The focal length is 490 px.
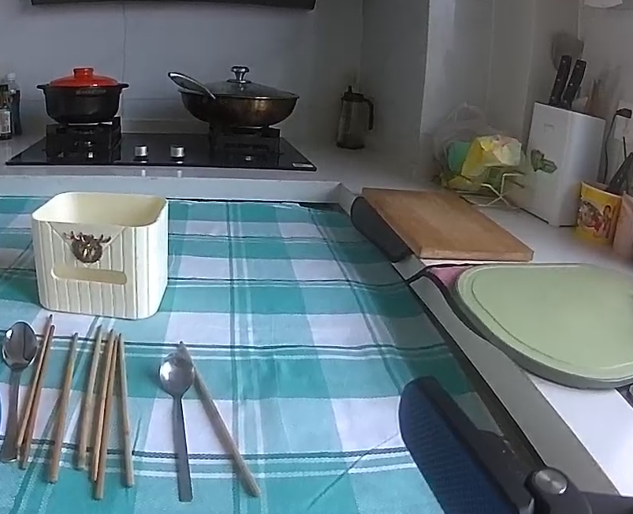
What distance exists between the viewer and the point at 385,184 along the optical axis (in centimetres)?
109.5

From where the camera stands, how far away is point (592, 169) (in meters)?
0.939

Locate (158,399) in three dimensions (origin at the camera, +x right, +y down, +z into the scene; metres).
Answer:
(-0.150, 0.143, 0.447)

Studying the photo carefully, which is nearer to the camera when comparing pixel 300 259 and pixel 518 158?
pixel 300 259

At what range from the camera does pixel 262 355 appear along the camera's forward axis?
1.776 feet

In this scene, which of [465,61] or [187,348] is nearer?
[187,348]

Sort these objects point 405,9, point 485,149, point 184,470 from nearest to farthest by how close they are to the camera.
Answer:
point 184,470 < point 485,149 < point 405,9

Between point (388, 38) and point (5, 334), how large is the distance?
1.243m

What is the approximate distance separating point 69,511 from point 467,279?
0.524m

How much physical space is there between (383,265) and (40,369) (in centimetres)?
56.2

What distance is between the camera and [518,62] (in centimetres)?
103.1

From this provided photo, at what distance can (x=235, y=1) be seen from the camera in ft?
4.295

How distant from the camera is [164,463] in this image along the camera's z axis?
1.219ft

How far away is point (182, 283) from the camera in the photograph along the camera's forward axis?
0.674 m

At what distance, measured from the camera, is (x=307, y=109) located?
5.117 ft

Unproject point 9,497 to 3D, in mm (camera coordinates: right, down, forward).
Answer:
(-225, 195, 288)

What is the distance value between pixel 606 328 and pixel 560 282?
130mm

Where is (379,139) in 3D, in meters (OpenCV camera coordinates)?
(0.196, -0.340, 1.408)

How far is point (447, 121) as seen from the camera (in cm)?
115.7

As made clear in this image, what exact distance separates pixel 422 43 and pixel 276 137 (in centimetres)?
45.9

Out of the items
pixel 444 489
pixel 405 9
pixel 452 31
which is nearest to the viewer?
pixel 444 489

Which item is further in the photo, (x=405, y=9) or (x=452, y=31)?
(x=405, y=9)

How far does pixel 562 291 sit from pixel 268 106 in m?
0.837
